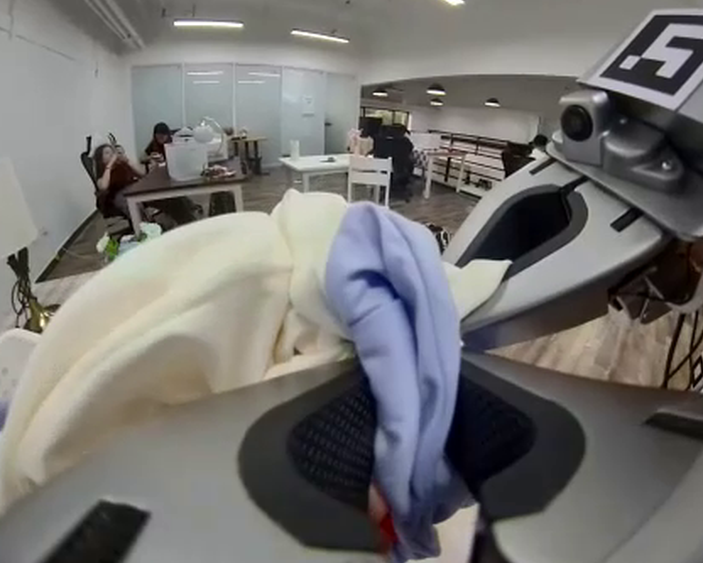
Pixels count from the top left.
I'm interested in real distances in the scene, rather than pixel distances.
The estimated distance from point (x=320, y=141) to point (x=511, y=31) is 438 cm.
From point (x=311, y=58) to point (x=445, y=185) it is 395 cm.
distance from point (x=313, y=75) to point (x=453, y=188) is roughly 388 cm
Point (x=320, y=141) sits 524 cm from the camera.
